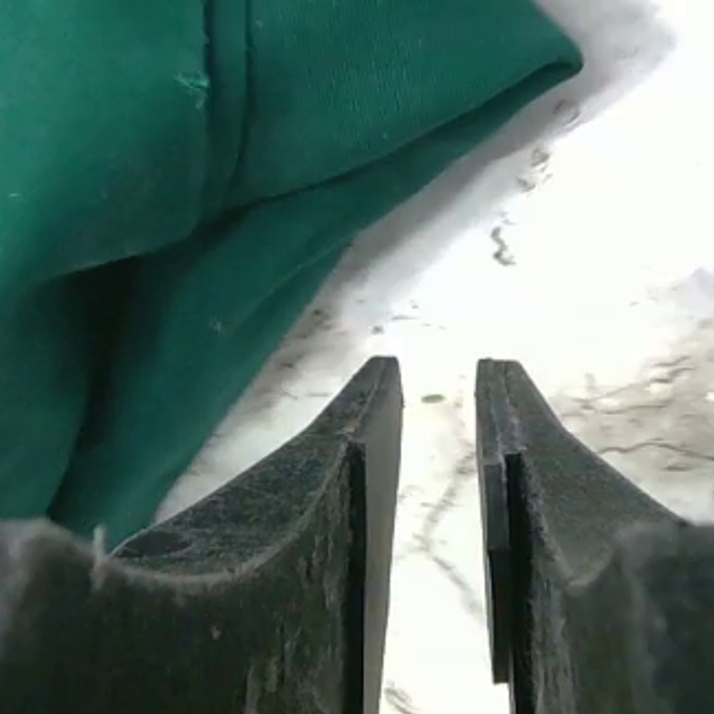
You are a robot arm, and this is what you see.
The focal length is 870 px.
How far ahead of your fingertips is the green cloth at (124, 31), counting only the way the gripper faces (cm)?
4.9 centimeters
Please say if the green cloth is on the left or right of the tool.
Left
